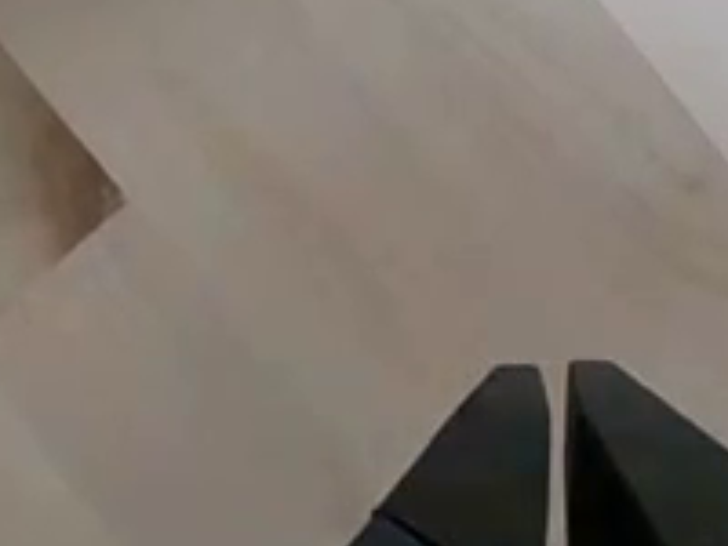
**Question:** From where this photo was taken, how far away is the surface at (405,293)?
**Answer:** around 9.1 in

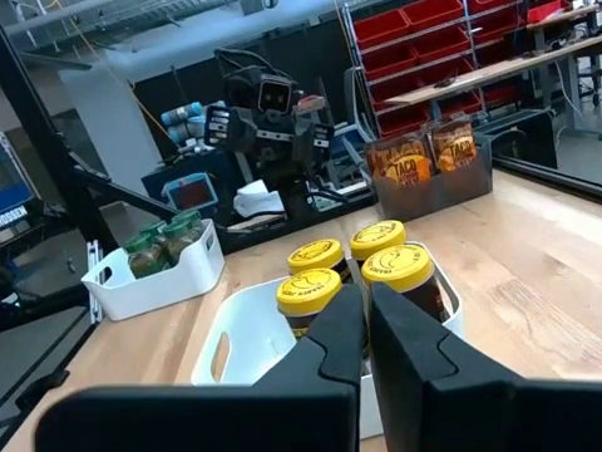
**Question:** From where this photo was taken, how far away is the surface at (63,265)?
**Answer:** around 169.5 in

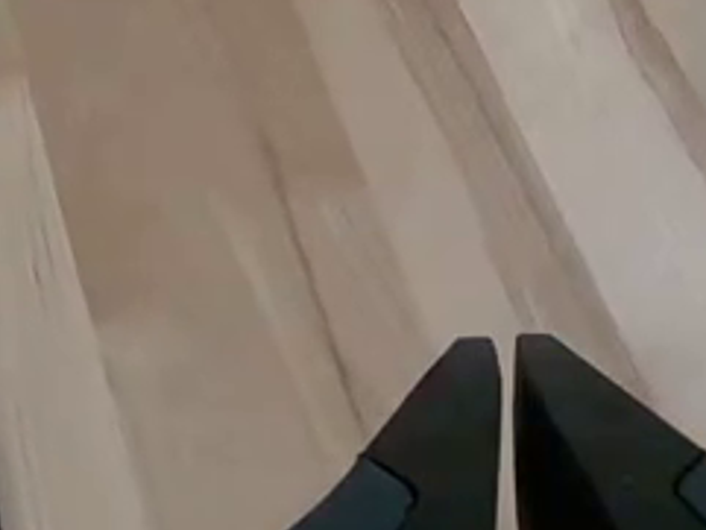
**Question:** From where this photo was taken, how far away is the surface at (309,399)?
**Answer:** around 10.5 in

